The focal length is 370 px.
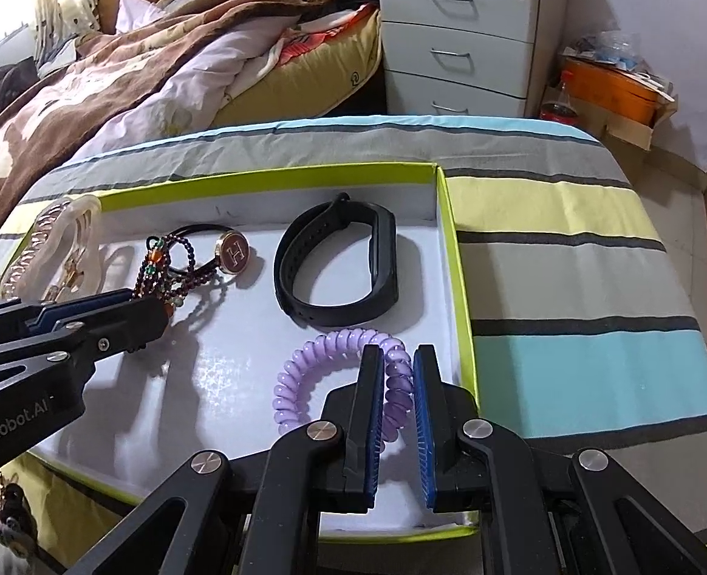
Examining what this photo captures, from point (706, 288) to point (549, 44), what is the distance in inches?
29.60

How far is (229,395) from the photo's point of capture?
14.1 centimetres

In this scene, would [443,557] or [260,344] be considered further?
[260,344]

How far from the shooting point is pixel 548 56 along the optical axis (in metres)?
0.720

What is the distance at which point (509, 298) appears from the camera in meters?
0.153

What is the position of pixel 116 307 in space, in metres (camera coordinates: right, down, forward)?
(-0.101, 0.010, 0.135)

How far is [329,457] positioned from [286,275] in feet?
0.323

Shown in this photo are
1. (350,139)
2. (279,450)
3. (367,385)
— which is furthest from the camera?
(350,139)

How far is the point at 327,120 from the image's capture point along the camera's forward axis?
10.22 inches

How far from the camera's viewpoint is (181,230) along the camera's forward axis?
0.200 metres

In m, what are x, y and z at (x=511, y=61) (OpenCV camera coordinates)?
(0.330, -0.486, 0.647)

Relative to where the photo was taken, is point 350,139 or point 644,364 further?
point 350,139

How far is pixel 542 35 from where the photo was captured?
619 millimetres

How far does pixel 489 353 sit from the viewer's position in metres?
0.140

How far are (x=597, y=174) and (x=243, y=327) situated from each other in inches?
8.87

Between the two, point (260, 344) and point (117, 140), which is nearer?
point (260, 344)

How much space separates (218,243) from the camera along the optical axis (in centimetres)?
17.0

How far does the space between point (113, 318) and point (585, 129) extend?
106.1 cm

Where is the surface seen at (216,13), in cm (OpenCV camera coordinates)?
(-38.4, -69.9, 73.6)

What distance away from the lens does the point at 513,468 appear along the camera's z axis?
0.208 feet

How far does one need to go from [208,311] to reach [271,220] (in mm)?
58

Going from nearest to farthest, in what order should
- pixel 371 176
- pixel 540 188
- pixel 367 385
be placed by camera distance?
pixel 367 385
pixel 371 176
pixel 540 188

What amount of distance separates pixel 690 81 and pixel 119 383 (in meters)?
1.371
